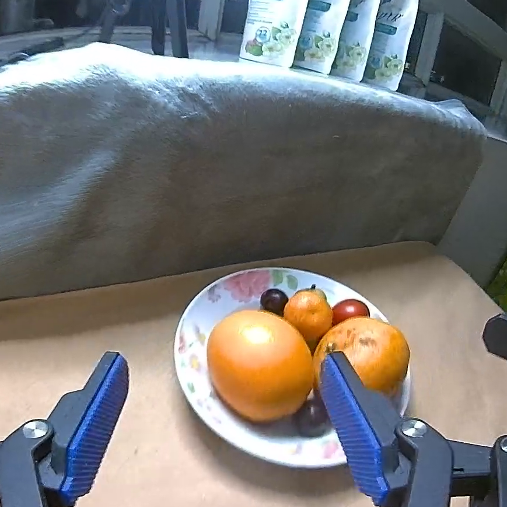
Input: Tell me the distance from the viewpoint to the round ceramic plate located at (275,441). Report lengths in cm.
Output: Looks like 20.2 cm.
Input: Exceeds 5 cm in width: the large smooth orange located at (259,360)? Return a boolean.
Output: True
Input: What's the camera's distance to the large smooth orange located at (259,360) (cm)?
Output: Its depth is about 20.4 cm.
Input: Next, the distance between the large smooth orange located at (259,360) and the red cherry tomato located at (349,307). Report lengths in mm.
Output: About 108 mm apart.
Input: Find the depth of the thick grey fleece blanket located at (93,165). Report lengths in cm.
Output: 22.0 cm.
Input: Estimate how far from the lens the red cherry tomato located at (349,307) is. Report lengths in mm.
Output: 274 mm from the camera.
